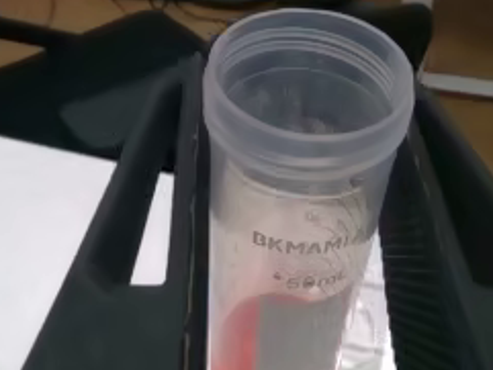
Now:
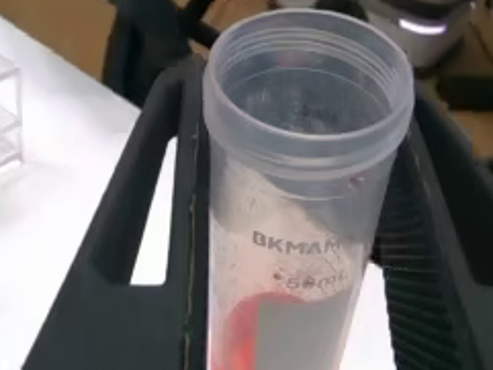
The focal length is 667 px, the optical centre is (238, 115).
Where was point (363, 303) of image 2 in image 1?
hidden
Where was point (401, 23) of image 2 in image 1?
out of view
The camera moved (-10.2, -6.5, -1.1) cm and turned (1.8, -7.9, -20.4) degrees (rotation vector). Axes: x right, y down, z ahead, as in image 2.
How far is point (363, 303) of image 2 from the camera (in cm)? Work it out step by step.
In image 1: hidden, so can't triangulate
Depth by eye ≈ 37.0 cm
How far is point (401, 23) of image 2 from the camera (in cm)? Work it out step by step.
In image 1: out of view, so can't triangulate
Depth by eye ≈ 189.5 cm
